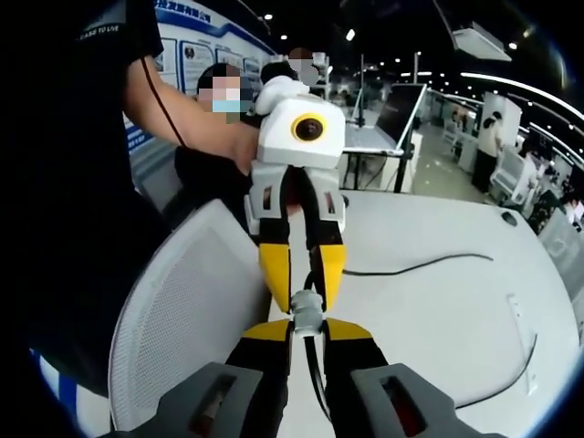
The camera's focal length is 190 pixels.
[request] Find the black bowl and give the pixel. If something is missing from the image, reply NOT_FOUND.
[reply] NOT_FOUND
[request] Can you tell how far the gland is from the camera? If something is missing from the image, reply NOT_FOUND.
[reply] Approximately 11.1 centimetres.
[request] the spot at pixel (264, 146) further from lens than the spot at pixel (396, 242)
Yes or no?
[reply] No.
